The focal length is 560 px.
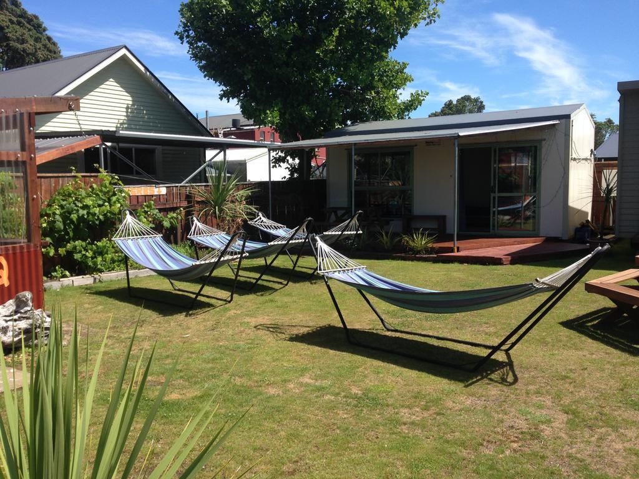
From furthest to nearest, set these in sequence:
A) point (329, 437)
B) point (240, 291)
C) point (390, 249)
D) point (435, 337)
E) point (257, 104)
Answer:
point (257, 104) → point (390, 249) → point (240, 291) → point (435, 337) → point (329, 437)

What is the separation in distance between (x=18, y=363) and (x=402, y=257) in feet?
24.5

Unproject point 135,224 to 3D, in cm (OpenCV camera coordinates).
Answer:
(-269, -22, 816)

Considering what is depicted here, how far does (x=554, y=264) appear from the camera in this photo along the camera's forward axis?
988cm

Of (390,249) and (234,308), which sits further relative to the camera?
(390,249)

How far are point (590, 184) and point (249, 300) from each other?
33.7 ft

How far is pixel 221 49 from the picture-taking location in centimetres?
1636

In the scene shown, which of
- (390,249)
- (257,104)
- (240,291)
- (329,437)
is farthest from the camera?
(257,104)

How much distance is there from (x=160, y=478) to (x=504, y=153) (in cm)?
1218

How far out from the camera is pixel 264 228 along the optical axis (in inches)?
393

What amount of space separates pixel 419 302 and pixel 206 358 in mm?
1978

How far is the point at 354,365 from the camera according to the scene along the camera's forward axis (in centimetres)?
482

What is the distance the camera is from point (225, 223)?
39.2 feet

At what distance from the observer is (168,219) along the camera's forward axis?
10484 mm

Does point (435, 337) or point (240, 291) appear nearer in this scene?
point (435, 337)

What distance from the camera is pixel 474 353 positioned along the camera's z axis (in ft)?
16.8

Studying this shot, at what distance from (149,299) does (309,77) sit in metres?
10.6

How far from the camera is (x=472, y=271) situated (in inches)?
370

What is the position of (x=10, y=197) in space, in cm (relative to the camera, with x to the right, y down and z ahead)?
(-291, -40, 523)

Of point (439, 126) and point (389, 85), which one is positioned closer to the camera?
point (439, 126)

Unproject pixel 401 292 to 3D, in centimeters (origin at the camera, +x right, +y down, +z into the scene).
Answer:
(73, 47, 496)

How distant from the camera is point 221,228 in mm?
11883

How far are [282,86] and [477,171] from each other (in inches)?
246
